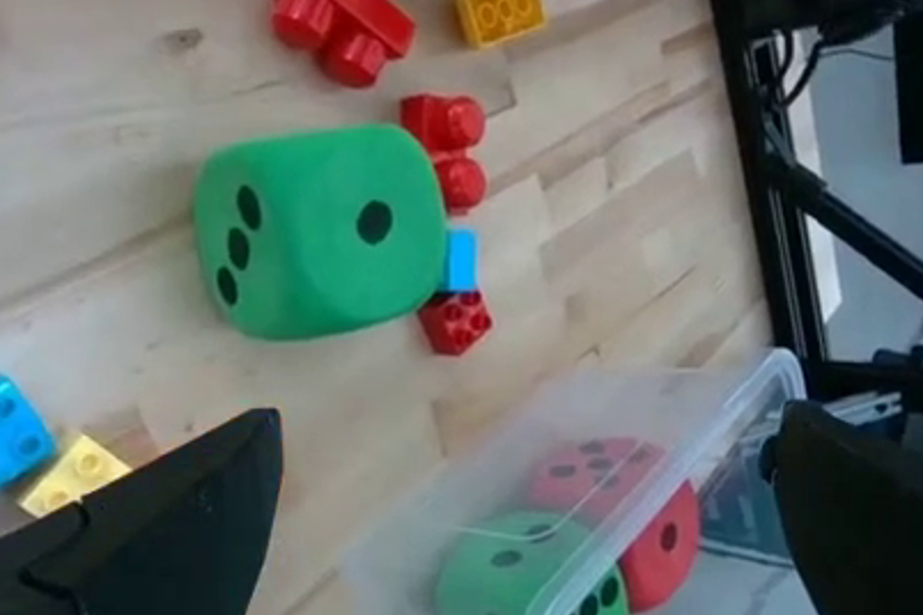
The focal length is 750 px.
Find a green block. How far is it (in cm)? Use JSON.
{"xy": [320, 207], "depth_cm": 27.5}
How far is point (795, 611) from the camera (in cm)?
45.5
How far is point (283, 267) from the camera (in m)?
0.272
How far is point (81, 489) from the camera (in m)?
0.273
